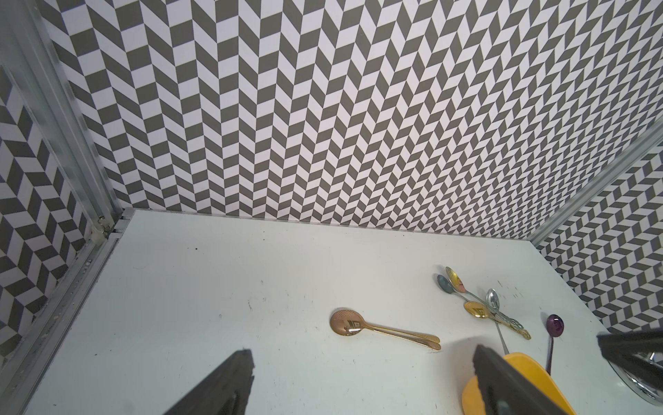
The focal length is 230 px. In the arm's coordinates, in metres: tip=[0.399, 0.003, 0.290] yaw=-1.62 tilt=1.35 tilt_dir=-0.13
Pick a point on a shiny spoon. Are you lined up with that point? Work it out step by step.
Shiny spoon: at (348, 323)
Going straight down, the gripper lands: below the image
Error right in the image: about 0.093 m
Error up in the image: about 0.155 m
Image right, in the arm's axes = (cos(yaw), sin(yaw)) = (cos(-1.62), sin(-1.62)) = (-0.049, -0.999)
Image up, in the arm's axes = (-sin(yaw), cos(yaw)) = (0.999, -0.049)
Move = error right * image right + error up * image up = 0.093 * (-0.049, -0.999) + 0.155 * (0.999, -0.049) = (0.150, -0.101) m
Goal = tip + move = (0.399, 0.003) + (0.150, -0.101) = (0.549, -0.098) m
Distance to move = sqrt(0.150^2 + (-0.101)^2) = 0.181 m
Lined up (within 0.02 m)? 0.181 >= 0.02, so no
